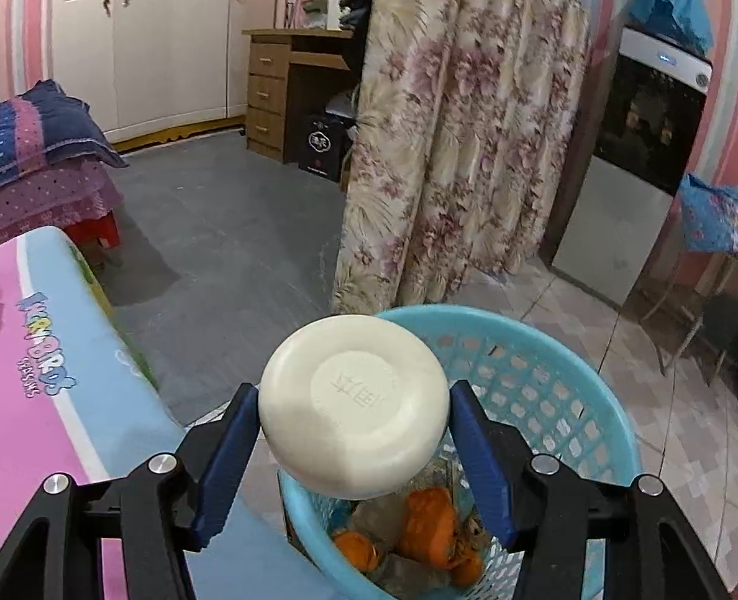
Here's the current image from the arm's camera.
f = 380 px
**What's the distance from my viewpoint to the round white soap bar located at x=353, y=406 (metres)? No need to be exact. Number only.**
0.11

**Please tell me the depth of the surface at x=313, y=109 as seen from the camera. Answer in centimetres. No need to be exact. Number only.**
185

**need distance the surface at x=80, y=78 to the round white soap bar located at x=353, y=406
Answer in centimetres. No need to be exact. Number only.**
250

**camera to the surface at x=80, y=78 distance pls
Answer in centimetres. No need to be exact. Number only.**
146

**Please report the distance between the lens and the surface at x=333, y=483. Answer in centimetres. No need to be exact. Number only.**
10

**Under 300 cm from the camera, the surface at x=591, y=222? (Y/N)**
Y

